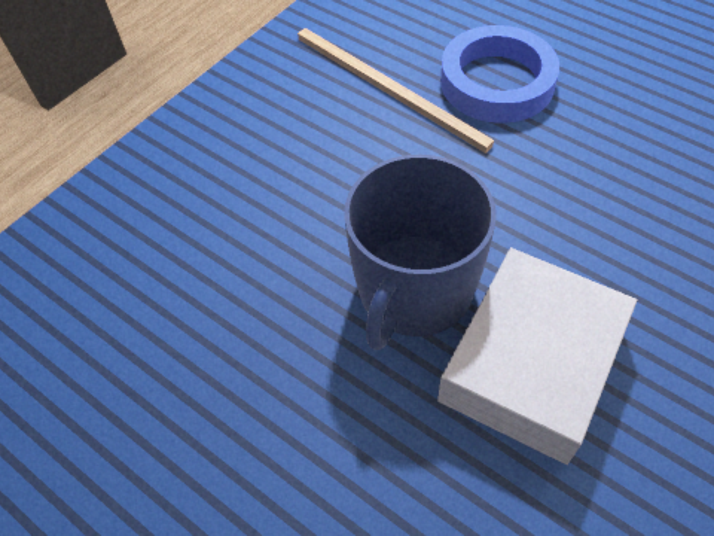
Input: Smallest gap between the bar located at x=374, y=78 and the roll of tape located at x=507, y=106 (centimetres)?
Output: 1.6
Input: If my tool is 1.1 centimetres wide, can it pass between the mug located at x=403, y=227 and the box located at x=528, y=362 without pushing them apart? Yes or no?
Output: No.
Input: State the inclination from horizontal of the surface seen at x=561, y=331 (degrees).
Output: 0
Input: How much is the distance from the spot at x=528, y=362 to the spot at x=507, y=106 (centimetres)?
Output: 26.0
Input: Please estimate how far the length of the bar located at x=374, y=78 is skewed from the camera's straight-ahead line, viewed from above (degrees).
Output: 43
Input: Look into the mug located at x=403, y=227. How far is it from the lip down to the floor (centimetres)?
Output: 8.6
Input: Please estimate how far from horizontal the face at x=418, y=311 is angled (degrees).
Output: 86
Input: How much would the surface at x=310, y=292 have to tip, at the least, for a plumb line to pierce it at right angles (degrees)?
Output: 0
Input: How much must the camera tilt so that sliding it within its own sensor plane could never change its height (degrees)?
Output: 34
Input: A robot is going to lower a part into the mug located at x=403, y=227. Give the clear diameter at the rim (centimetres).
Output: 9.3
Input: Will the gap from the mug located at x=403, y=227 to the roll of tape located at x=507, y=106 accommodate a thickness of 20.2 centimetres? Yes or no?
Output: No.
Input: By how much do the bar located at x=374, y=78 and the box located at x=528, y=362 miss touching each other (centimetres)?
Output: 13.0
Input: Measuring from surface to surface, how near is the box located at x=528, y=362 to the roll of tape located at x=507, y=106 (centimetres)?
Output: 16.7
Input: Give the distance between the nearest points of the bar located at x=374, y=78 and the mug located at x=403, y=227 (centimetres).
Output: 10.6
